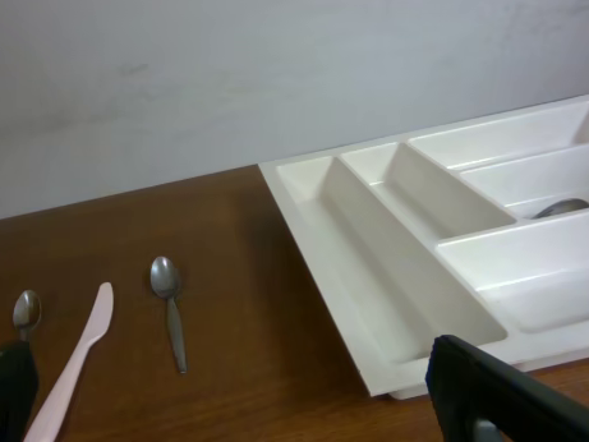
the small silver metal spoon at (27, 305) left-right offset from the fingertips = 201 millimetres left
the small silver metal spoon at (27, 305) depth along approach from fingertips = 248 millimetres
